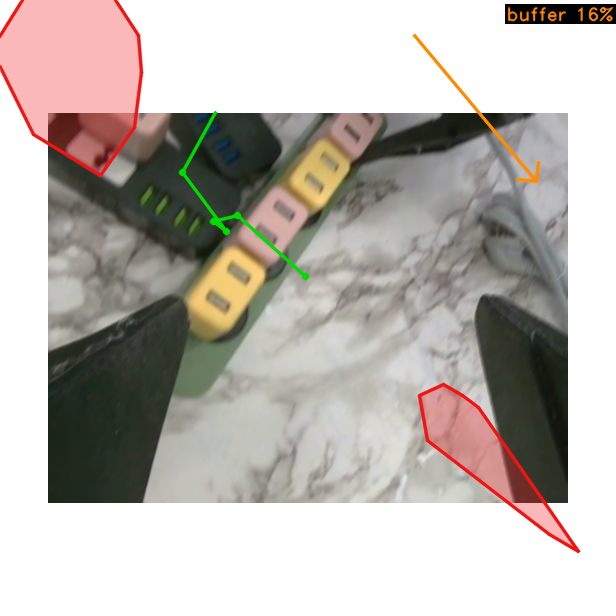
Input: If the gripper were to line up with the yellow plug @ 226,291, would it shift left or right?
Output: left
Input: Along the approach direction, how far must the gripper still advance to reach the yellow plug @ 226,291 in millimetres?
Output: 63 millimetres
